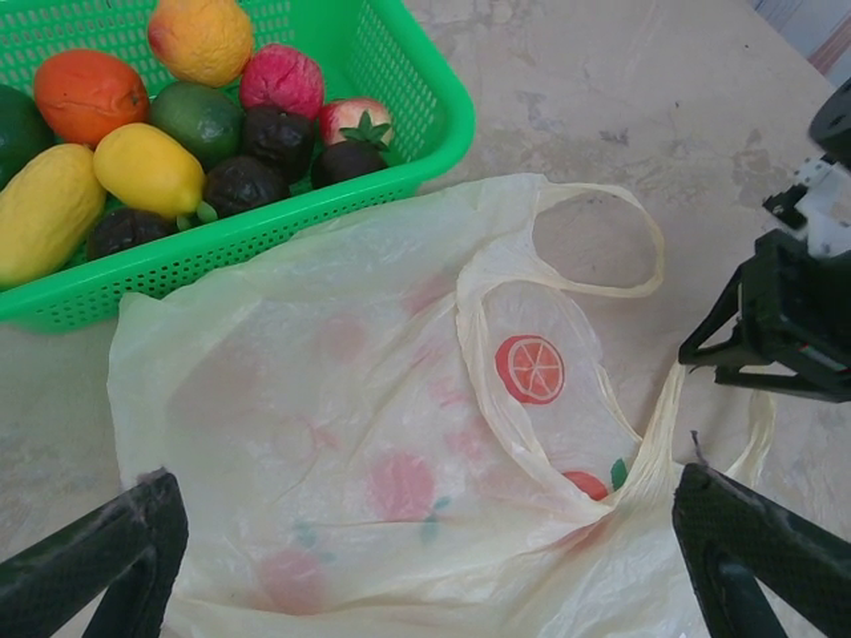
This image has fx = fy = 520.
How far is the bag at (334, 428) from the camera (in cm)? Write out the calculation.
Real size ≈ 38.6 cm
Opposite edges: (117, 448), (677, 399)
Size in pixels = √((677 − 117)² + (448 − 399)²) = 562 px
Depth = focal length × real size / size in pixels = 520 × 38.6 / 562 = 35.7 cm
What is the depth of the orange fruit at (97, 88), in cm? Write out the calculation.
Real size ≈ 7.1 cm
Opposite edges: (44, 116), (133, 69)
Size in pixels = √((133 − 44)² + (116 − 69)²) = 101 px
Depth = focal length × real size / size in pixels = 520 × 7.1 / 101 = 36.6 cm
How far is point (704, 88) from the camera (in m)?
0.57
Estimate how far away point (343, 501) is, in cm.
33.1
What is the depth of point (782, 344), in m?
0.27
